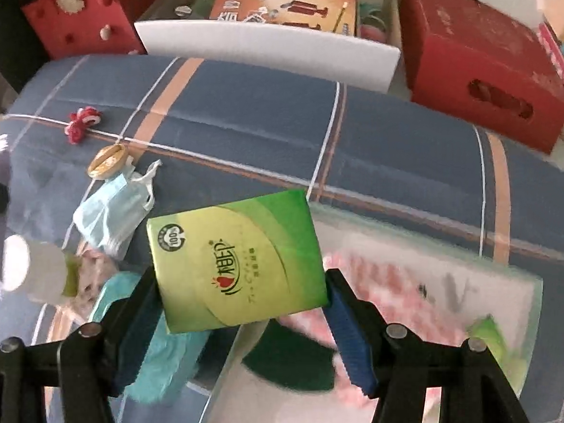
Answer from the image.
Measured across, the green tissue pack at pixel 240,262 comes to 6.2 cm.
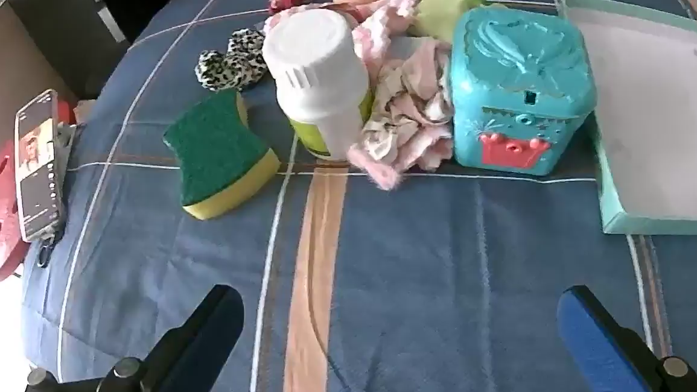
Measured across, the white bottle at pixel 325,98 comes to 5.7 cm.
